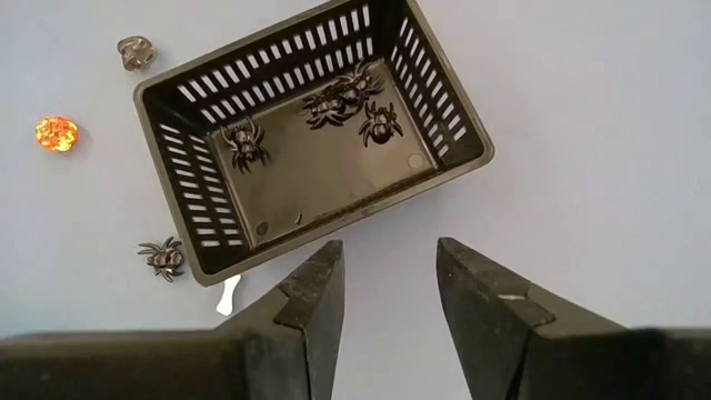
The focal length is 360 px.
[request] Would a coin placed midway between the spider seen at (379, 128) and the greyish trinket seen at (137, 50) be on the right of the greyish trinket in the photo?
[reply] yes
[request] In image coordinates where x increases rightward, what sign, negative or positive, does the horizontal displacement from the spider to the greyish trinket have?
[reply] negative
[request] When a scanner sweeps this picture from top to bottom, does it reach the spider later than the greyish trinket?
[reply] yes
